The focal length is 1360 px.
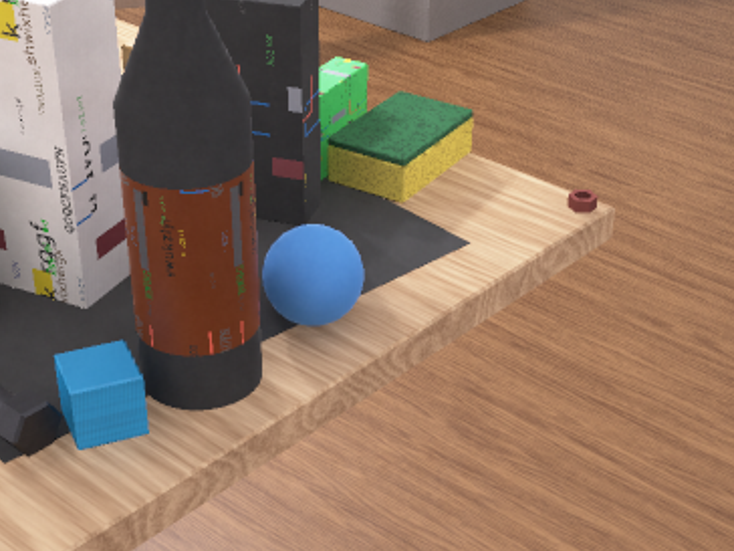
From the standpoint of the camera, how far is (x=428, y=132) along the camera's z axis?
107.5 cm

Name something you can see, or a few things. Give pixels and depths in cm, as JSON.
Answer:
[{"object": "ball", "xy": [313, 275], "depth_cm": 86.3}, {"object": "bolt", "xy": [7, 410], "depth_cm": 77.5}]

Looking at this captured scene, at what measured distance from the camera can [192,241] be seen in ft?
2.506

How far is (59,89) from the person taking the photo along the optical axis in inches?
33.03

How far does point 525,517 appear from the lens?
6.447 feet

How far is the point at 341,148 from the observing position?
3.482 feet

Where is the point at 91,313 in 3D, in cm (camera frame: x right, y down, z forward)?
(-18.6, 2.6, 91.6)

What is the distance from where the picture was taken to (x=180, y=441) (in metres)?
0.799

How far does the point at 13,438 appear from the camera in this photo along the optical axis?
0.770 metres

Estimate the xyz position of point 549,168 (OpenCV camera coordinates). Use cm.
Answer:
(39.0, -22.8, 293.2)

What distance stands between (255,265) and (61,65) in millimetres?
173

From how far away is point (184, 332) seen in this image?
2.607 ft
